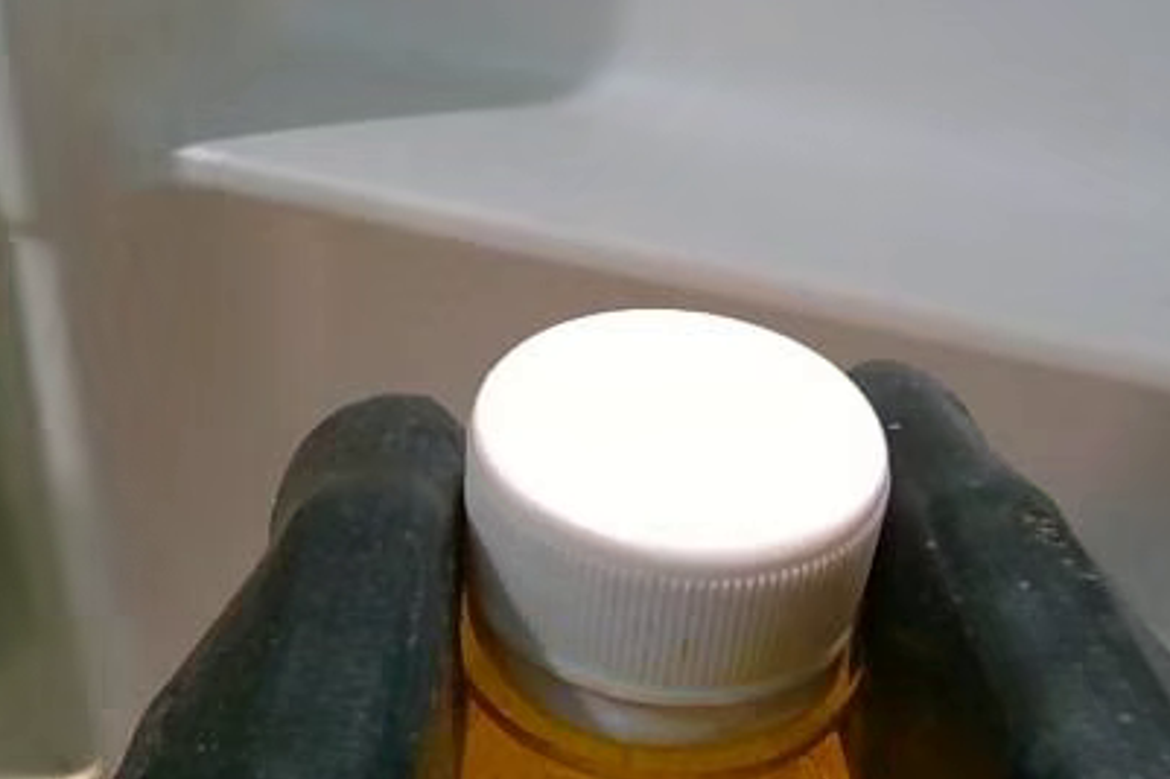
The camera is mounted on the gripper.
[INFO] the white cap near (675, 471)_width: 1.0 inches
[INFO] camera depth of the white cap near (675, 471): 2.9 inches
